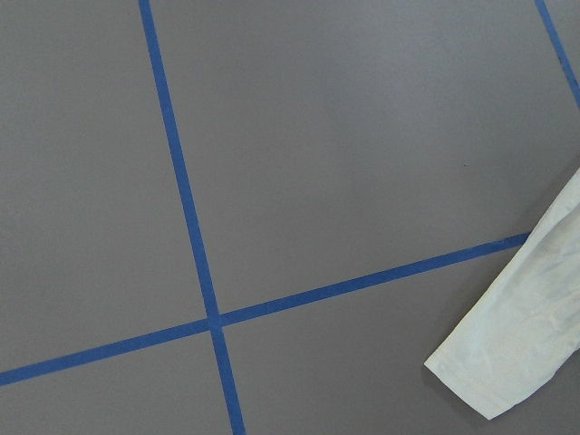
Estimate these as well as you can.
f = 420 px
[INFO] pixel (415,404) depth estimate: 34.9 centimeters
[INFO] pixel (508,364) depth estimate: 35.5 centimeters
[INFO] pixel (115,259) depth estimate: 34.8 centimeters
[INFO] pixel (161,72) depth estimate: 38.4 centimeters
[INFO] pixel (294,381) depth estimate: 34.3 centimeters
[INFO] pixel (83,183) depth estimate: 35.8 centimeters
[INFO] pixel (83,183) ↔ pixel (161,72) distance: 12.1 centimeters
